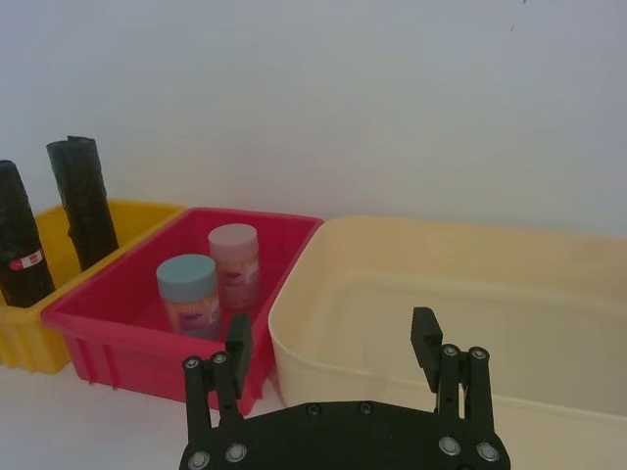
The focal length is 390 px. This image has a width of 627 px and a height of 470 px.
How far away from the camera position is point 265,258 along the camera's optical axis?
496mm

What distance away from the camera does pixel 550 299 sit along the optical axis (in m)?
0.437

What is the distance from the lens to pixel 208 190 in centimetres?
57.2

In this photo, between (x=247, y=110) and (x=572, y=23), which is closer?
(x=572, y=23)

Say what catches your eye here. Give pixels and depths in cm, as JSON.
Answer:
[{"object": "yellow bin", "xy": [30, 338], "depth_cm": 31.6}, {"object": "bag", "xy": [20, 239], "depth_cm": 33.9}]

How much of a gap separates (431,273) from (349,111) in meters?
0.226

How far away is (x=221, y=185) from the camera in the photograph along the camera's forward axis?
1.850 ft

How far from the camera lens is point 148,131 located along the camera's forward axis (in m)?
0.553

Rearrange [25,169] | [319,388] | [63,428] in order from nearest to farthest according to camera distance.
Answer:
1. [319,388]
2. [63,428]
3. [25,169]

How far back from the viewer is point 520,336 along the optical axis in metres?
0.382

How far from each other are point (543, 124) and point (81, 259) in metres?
0.574

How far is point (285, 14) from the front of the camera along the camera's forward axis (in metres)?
0.458

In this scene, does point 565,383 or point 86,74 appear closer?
point 565,383

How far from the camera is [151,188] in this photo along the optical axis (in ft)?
1.939

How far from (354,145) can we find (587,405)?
0.361 m

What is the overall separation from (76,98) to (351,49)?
1.318 feet

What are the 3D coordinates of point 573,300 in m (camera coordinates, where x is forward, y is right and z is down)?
(0.433, 0.294, 0.075)

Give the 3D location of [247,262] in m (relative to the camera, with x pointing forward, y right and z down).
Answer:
(0.395, -0.068, 0.029)
